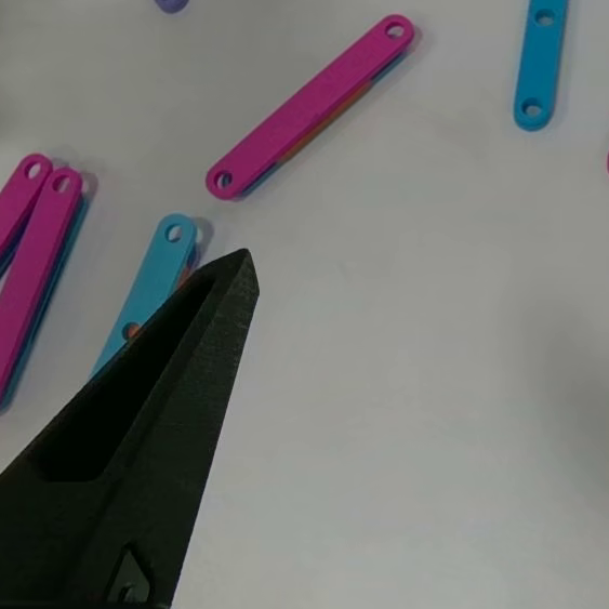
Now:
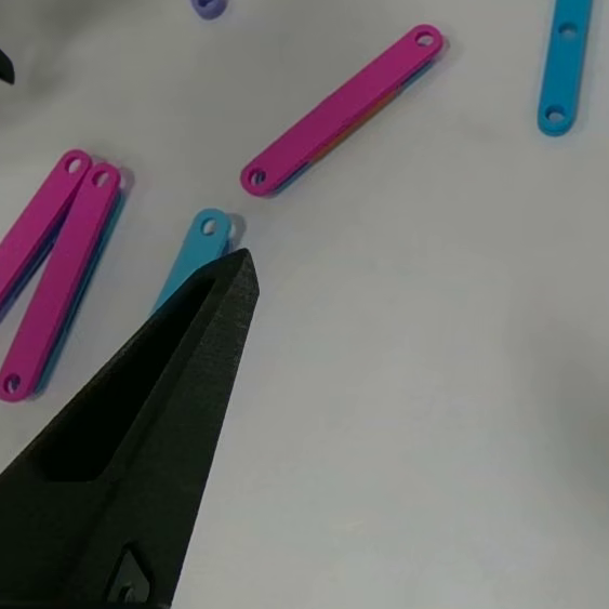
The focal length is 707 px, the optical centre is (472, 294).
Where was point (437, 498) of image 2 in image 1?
[416, 512]
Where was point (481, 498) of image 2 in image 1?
[461, 512]
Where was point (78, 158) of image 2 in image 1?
[38, 162]
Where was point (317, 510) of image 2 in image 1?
[292, 527]
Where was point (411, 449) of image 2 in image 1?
[388, 462]
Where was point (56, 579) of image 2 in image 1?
on the gripper
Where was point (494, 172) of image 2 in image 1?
[470, 170]
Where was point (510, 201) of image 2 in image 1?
[486, 200]
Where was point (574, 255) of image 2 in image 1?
[554, 256]
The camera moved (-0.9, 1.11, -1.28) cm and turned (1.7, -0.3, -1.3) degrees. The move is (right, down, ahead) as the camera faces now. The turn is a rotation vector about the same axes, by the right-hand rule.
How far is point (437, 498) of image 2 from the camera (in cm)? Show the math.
In image 1: (416, 512)
Lens distortion: small
Corrected for the turn = (416, 512) rotated by (-1.7, 0.3, 1.3) degrees = (414, 534)
Shift in y = 534 − 498 = 36 px
Pixels from centre = 534 − 294 = 240 px
Depth = (focal length × move down − pixels from centre × move ahead) ÷ shift = (707 × 1.11 − 240 × (-1.28)) ÷ 36 = (784.77 − (-307.2)) ÷ 36 = 1091.97 ÷ 36 = 30.3 cm
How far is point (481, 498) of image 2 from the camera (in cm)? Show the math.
In image 1: (461, 512)
Lens distortion: small
Corrected for the turn = (461, 512) rotated by (-1.7, 0.3, 1.3) degrees = (459, 535)
Shift in y = 535 − 498 = 37 px
Pixels from centre = 535 − 294 = 241 px
Depth = (focal length × move down − pixels from centre × move ahead) ÷ shift = (707 × 1.11 − 241 × (-1.28)) ÷ 37 = (784.77 − (-308.48)) ÷ 37 = 1093.25 ÷ 37 = 29.5 cm
